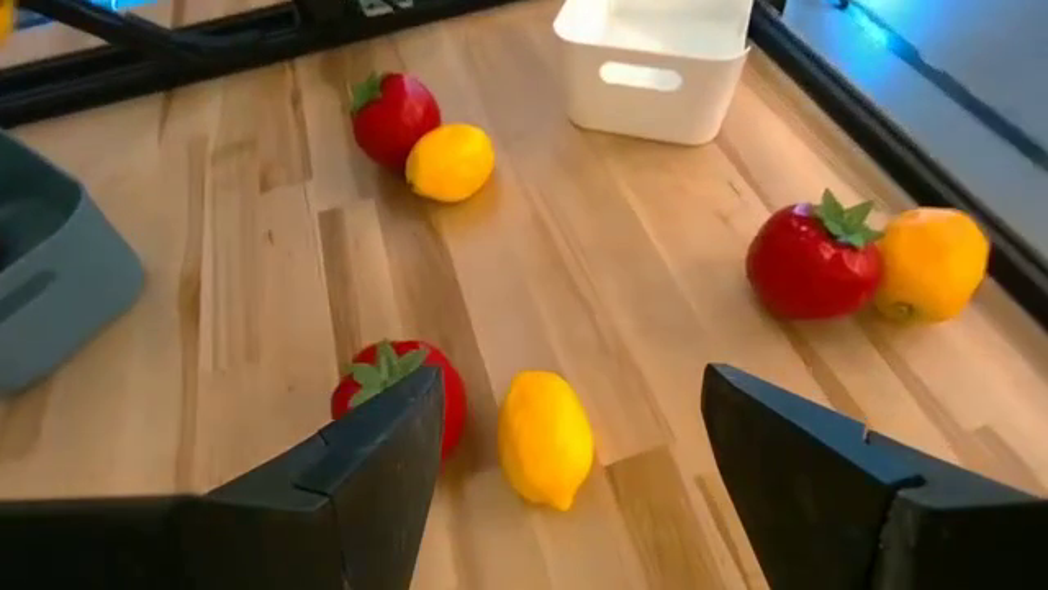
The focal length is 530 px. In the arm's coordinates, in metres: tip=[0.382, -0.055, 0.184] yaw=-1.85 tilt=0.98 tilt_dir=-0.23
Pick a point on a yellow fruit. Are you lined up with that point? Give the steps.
Yellow fruit: pixel (544, 425)
Where the gripper would land if lowered straight down: (586, 551)
Offset right in the picture ≈ -0.017 m
Offset up in the picture ≈ 0.049 m
Picture right, in the arm's axes = (cos(yaw), sin(yaw)) = (cos(-1.85), sin(-1.85)) = (-0.276, -0.961)
Picture up, in the arm's axes = (-sin(yaw), cos(yaw)) = (0.961, -0.276)
Move = offset right × picture right + offset up × picture up = -0.017 × (-0.276, -0.961) + 0.049 × (0.961, -0.276) = (0.052, 0.003) m
Target = tip + move = (0.382, -0.055) + (0.052, 0.003) = (0.434, -0.052) m
Distance to move = √(0.052² + 0.003²) = 0.052 m
Lined up (within 0.02 m)? 0.052 ≥ 0.02, so no
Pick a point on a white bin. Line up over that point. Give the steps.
White bin: pixel (664, 100)
Where the gripper would land if lowered straight down: (586, 551)
Offset right in the picture ≈ 0.072 m
Offset up in the picture ≈ 0.286 m
Picture right, in the arm's axes = (cos(yaw), sin(yaw)) = (cos(-1.85), sin(-1.85)) = (-0.276, -0.961)
Picture up, in the arm's axes = (-sin(yaw), cos(yaw)) = (0.961, -0.276)
Move = offset right × picture right + offset up × picture up = 0.072 × (-0.276, -0.961) + 0.286 × (0.961, -0.276) = (0.255, -0.148) m
Target = tip + move = (0.382, -0.055) + (0.255, -0.148) = (0.637, -0.203) m
Distance to move = √(0.255² + (-0.148)²) = 0.295 m
Already lined up (within 0.02 m)? 0.295 ≥ 0.02, so no
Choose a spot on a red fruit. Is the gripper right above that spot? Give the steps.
Red fruit: pixel (395, 104)
Where the gripper would land if lowered straight down: (586, 551)
Offset right in the picture ≈ -0.119 m
Offset up in the picture ≈ 0.281 m
Picture right, in the arm's axes = (cos(yaw), sin(yaw)) = (cos(-1.85), sin(-1.85)) = (-0.276, -0.961)
Picture up, in the arm's axes = (-sin(yaw), cos(yaw)) = (0.961, -0.276)
Move = offset right × picture right + offset up × picture up = -0.119 × (-0.276, -0.961) + 0.281 × (0.961, -0.276) = (0.303, 0.037) m
Target = tip + move = (0.382, -0.055) + (0.303, 0.037) = (0.685, -0.018) m
Distance to move = √(0.303² + 0.037²) = 0.305 m
Lined up (within 0.02 m)? 0.305 ≥ 0.02, so no
